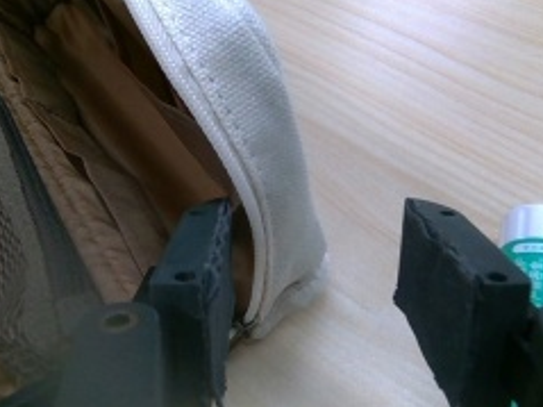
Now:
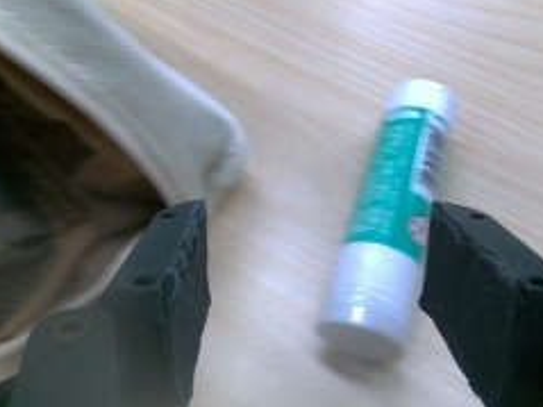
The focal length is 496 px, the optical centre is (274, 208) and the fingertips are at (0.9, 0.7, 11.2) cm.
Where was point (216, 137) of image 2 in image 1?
[314, 258]
